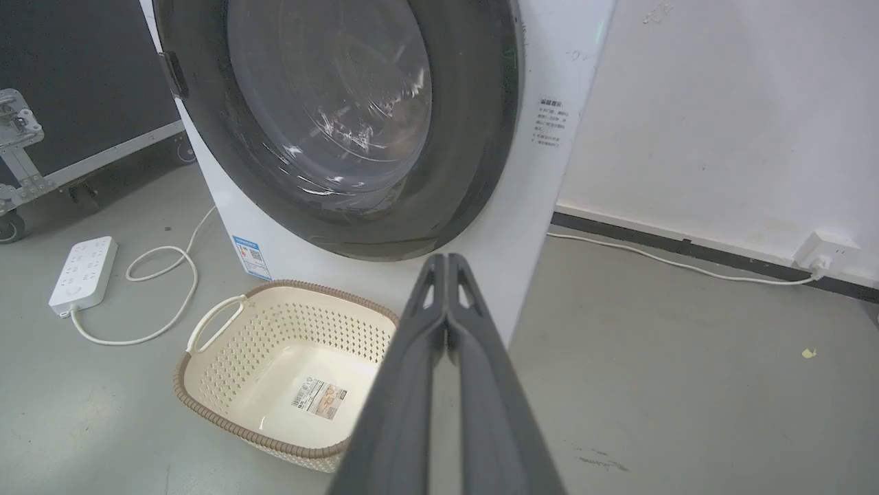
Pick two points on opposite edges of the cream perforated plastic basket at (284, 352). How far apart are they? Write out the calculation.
Actual size ≈ 25.5 cm
Edges: (247, 441), (313, 284)
Size in the image = √((313 − 247)² + (441 − 284)²) = 170 px
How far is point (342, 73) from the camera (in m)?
0.444
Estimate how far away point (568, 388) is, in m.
0.622
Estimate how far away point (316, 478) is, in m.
0.496
